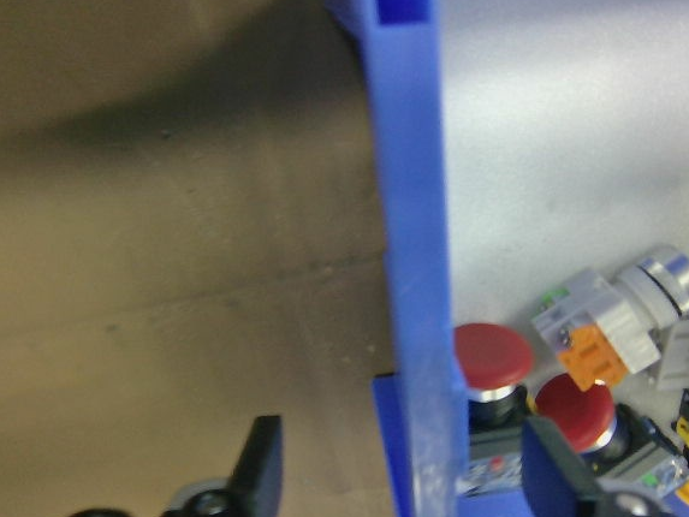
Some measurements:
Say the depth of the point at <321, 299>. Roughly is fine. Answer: 261 millimeters
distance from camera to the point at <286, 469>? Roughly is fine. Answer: 306 millimeters
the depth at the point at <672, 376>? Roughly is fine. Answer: 252 millimeters
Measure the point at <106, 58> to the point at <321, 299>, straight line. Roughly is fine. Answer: 133 millimeters
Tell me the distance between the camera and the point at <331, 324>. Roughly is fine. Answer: 267 millimeters
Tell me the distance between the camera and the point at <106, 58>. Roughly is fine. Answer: 209 millimeters
